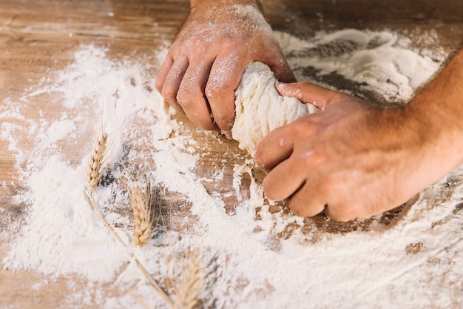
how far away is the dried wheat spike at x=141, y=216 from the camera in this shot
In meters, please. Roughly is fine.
0.51 meters.

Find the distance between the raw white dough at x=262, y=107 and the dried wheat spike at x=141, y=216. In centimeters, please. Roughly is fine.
13 centimeters.

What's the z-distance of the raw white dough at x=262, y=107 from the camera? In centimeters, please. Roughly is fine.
53 centimeters.

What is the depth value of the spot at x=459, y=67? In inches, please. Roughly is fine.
19 inches.

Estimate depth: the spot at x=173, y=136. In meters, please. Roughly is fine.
0.58 meters.

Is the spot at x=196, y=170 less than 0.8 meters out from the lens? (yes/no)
Yes.

